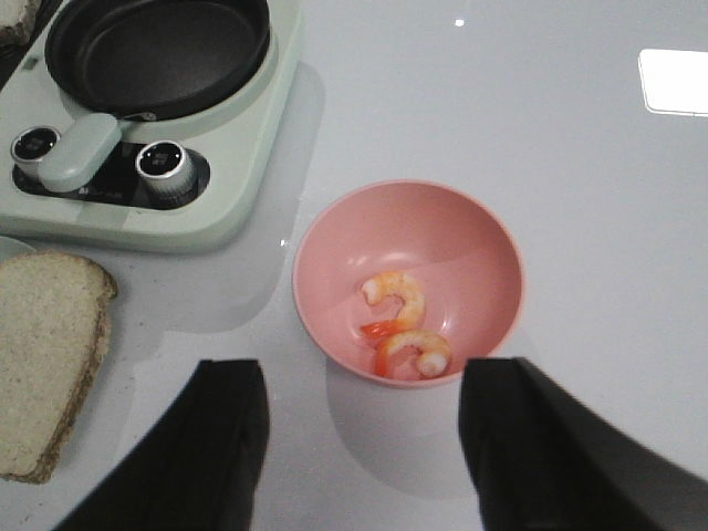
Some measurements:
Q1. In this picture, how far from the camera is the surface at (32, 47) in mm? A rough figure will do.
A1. ~434 mm

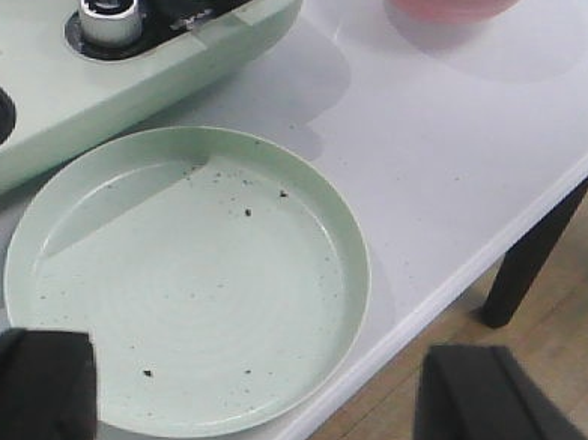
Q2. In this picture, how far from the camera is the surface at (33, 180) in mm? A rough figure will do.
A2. ~422 mm

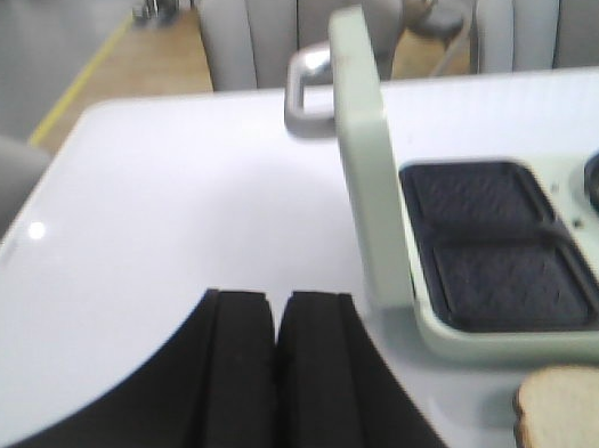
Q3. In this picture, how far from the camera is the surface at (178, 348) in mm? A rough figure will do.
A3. ~93 mm

